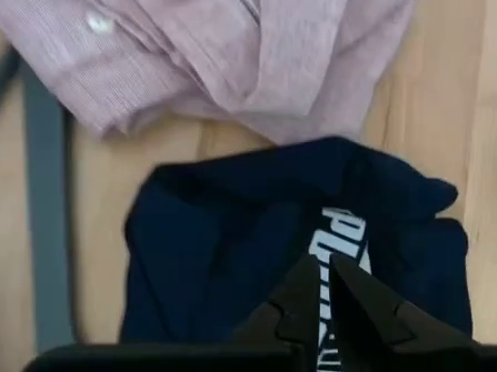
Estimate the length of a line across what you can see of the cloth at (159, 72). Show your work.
Real size ≈ 19.1 cm
Endpoints: (36, 72), (383, 72)
Size in pixels = 383 − 36 = 347 px
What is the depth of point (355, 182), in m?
0.213
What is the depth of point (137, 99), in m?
0.181
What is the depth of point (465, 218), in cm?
25.4
